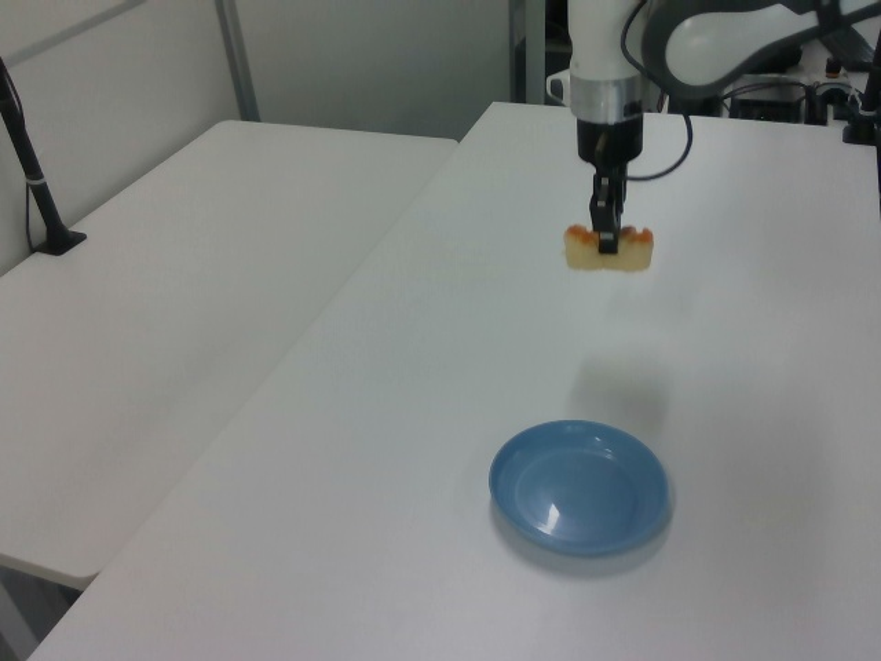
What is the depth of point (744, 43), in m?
0.772
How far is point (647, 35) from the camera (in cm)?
80.1
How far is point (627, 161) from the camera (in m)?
0.961
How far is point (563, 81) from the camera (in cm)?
95.7
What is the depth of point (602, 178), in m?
0.974
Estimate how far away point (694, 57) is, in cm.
77.8
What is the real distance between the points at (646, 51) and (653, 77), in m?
0.027
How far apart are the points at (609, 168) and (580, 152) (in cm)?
4.1
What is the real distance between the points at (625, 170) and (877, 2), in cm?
32.3
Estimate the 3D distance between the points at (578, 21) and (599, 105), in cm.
9.1
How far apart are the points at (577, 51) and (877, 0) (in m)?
0.287
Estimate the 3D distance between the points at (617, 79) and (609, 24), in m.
0.060
